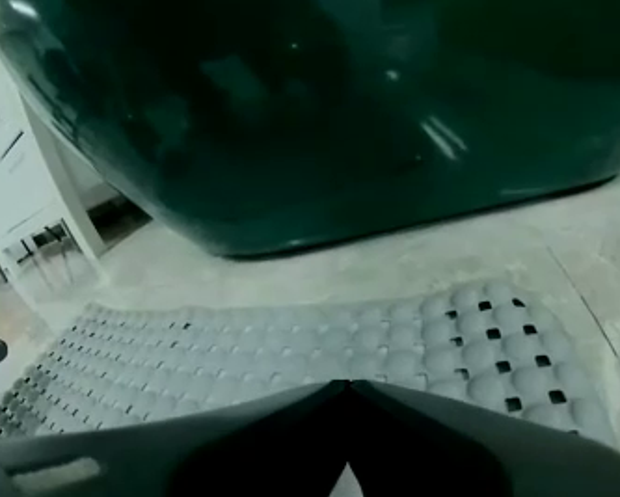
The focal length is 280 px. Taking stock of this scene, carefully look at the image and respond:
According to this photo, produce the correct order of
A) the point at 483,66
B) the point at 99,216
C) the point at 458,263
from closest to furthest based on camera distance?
the point at 483,66, the point at 458,263, the point at 99,216

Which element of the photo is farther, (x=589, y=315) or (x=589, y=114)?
(x=589, y=114)

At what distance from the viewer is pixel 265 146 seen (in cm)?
27.3

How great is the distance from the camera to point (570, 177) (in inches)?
10.50

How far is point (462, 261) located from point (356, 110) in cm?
18.6

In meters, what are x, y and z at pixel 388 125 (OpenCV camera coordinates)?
(0.072, -0.118, 0.247)

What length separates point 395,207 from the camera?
32.1 cm

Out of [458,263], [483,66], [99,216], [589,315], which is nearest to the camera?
[589,315]

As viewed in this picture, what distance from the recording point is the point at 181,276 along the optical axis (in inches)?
18.39

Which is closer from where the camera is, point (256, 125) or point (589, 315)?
point (589, 315)

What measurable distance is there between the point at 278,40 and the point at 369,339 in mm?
254

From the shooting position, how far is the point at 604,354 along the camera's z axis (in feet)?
0.407

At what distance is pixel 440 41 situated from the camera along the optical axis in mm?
184

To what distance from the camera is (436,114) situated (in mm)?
234

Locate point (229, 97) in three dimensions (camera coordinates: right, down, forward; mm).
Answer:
(-75, -134, 236)

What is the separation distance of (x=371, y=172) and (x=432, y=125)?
8.0 centimetres

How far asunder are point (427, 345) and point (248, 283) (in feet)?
0.809

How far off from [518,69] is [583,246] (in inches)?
7.60

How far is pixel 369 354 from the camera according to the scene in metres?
0.209

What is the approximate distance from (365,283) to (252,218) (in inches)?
6.29

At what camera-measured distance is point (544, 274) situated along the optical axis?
20.5 centimetres

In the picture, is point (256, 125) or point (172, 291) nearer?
point (256, 125)

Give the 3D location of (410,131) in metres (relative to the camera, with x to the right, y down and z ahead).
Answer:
(0.095, -0.115, 0.249)
